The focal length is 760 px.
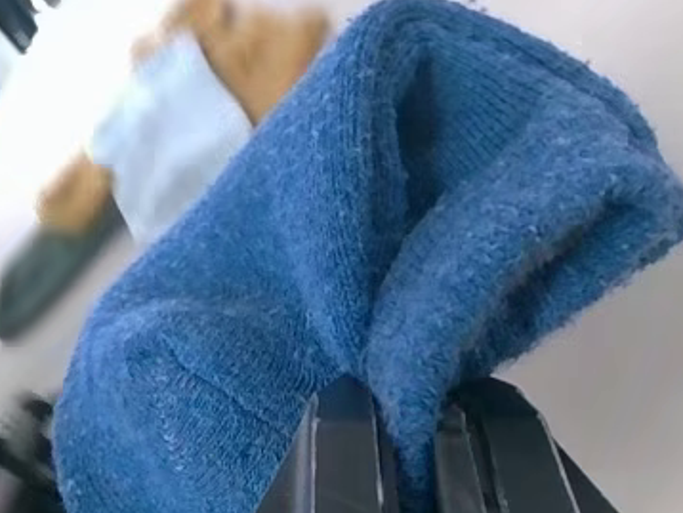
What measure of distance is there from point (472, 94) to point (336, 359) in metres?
0.04

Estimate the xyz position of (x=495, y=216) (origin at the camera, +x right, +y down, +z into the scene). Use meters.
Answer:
(0.017, -0.004, 0.086)

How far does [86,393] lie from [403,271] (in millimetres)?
63

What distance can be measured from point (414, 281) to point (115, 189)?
350 millimetres

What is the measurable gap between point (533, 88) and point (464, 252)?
0.03 meters

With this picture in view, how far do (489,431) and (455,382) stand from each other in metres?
0.01

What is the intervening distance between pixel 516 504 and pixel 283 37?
349 mm

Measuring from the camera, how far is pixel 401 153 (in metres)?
0.11

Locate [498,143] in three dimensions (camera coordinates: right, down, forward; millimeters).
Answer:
(20, -14, 99)

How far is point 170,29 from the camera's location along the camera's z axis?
47.2 cm

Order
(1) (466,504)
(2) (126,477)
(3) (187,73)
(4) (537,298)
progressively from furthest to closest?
(3) (187,73) > (2) (126,477) > (4) (537,298) > (1) (466,504)

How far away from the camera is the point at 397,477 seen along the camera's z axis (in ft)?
0.24

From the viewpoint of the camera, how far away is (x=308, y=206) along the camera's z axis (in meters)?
0.10

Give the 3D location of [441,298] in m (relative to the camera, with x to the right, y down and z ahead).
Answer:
(0.011, 0.005, 0.083)

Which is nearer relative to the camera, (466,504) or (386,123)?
(466,504)

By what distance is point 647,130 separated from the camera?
9.8 cm

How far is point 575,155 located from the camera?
86 millimetres

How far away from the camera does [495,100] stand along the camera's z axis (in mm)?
102

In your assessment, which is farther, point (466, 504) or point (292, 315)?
point (292, 315)

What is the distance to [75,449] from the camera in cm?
12.7

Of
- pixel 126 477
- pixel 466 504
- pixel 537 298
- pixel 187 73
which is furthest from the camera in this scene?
pixel 187 73

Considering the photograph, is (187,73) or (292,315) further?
(187,73)

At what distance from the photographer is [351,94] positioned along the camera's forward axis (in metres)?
0.10
